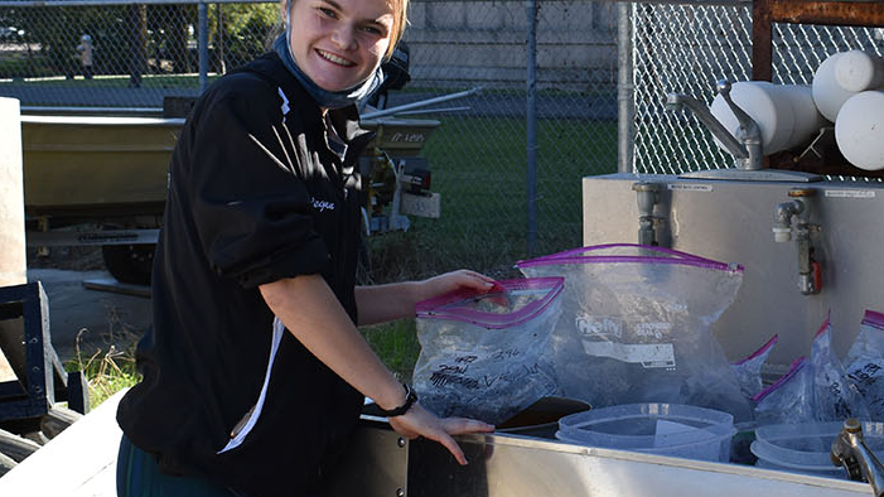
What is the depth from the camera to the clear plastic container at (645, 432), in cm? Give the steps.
Edge pixels: (563, 417), (732, 437)
True size parallel to the image plane ≈ 30.4 cm
Size in pixels = √((732 - 563)² + (437 - 417)²) = 170 px
Focal length ≈ 1570 px
Depth = focal length · true size / size in pixels = 1570 · 30.4 / 170 = 280.8 cm
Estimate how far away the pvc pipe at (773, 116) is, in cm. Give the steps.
Edge pixels: (714, 116), (822, 117)
True size parallel to the image plane ≈ 24.7 cm
Size in pixels = √((822 - 714)² + (117 - 116)²) = 108 px
Depth = focal length · true size / size in pixels = 1570 · 24.7 / 108 = 359.1 cm
